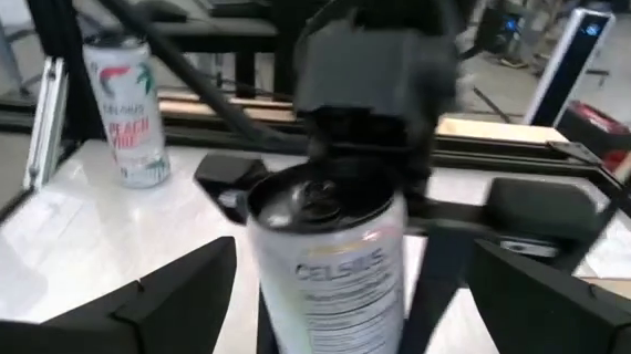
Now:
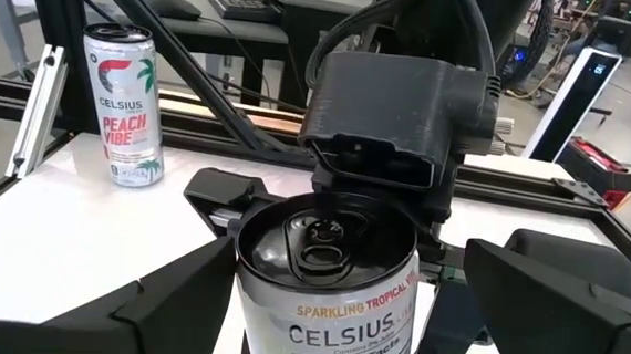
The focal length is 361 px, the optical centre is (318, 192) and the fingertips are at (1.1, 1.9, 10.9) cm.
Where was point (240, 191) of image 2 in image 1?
[244, 170]
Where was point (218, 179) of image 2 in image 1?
[223, 160]
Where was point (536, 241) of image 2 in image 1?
[510, 186]
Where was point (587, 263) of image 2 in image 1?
[556, 202]
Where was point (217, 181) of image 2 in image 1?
[223, 162]
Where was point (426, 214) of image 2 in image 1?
[410, 173]
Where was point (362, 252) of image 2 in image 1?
[352, 206]
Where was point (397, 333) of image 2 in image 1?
[388, 268]
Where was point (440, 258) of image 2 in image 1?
[427, 212]
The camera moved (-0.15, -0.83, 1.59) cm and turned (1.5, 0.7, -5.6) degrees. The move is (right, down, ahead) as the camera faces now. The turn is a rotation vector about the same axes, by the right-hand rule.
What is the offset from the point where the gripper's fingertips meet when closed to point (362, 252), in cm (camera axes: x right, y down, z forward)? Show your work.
In image 1: (352, 206)
Lens distortion: small
Without the rotation = (352, 206) rotated by (-1.5, -0.7, 5.6) degrees = (346, 218)
Parallax in y = 218 - 252 = -34 px
Pixels from centre = 218 - 192 = 26 px
Depth = (focal length × move down - pixels from centre × move ahead) / parallax = (361 × (-0.83) - 26 × 1.59) / (-34) = (-299.63 - 41.34) / (-34) = -340.97 / (-34) = 10.0 cm
Right of the camera = (x - centre x) × depth / focal length = (362 - 318) × 10.0 / 361 = 1.2 cm
Down from the camera = (y - centre y) × depth / focal length = (252 - 192) × 10.0 / 361 = 1.7 cm
Offset = (right, down, depth) - fingertips = (1.2, 1.7, 10.0) - (1.1, 1.9, 10.9) = (0.1, -0.2, -0.9) cm
Would closing now pinch that exact spot? yes
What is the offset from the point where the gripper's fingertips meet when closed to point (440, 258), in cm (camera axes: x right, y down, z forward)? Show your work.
In image 1: (427, 212)
Lens distortion: small
Without the rotation = (427, 212) rotated by (-1.5, -0.7, 5.6) degrees = (420, 232)
Parallax in y = 232 - 258 = -26 px
Pixels from centre = 232 - 192 = 40 px
Depth = (focal length × move down - pixels from centre × move ahead) / parallax = (361 × (-0.83) - 40 × 1.59) / (-26) = (-299.63 - 63.6) / (-26) = -363.23 / (-26) = 14.0 cm
Right of the camera = (x - centre x) × depth / focal length = (440 - 318) × 14.0 / 361 = 4.7 cm
Down from the camera = (y - centre y) × depth / focal length = (258 - 192) × 14.0 / 361 = 2.6 cm
Offset = (right, down, depth) - fingertips = (4.7, 2.6, 14.0) - (1.1, 1.9, 10.9) = (3.6, 0.7, 3.1) cm
Would closing now pinch that exact spot? no
